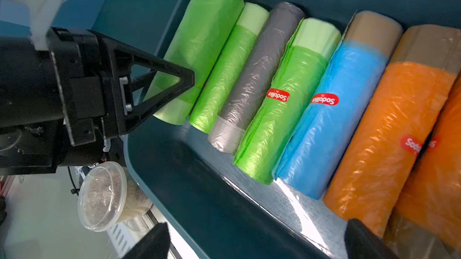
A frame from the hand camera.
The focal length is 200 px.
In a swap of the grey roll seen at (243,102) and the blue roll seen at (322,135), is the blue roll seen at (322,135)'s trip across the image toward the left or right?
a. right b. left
b
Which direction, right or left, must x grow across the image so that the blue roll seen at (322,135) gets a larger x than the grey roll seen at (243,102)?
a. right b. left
a
